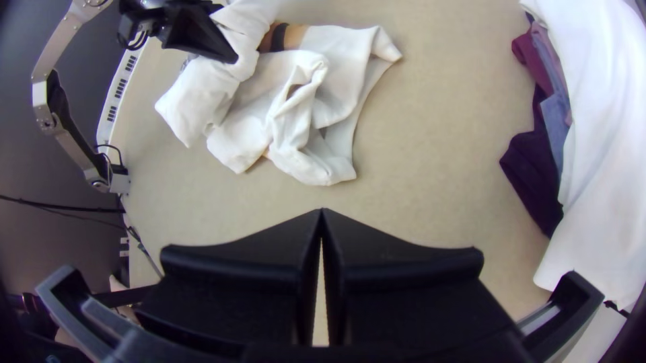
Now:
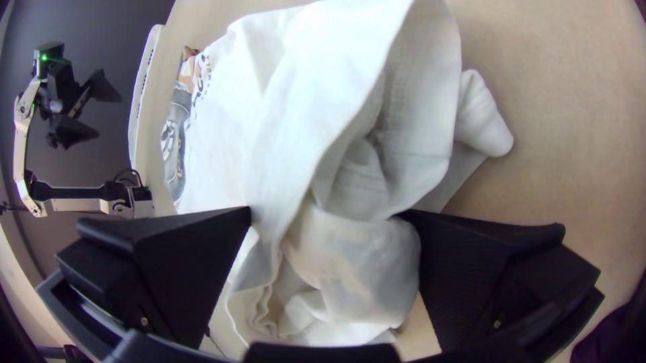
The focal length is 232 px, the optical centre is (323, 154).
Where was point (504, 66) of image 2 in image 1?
[386, 25]
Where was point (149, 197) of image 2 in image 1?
[125, 173]
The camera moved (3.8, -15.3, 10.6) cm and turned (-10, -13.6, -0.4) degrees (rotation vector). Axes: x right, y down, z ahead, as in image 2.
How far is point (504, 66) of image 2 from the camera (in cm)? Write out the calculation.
Match in image 1: (386, 25)
Lens distortion: too large to triangulate
Depth by eye ≈ 8.7 cm
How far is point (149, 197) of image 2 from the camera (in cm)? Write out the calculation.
Match in image 1: (125, 173)
Lens distortion: too large to triangulate
Depth by eye ≈ 46.4 cm
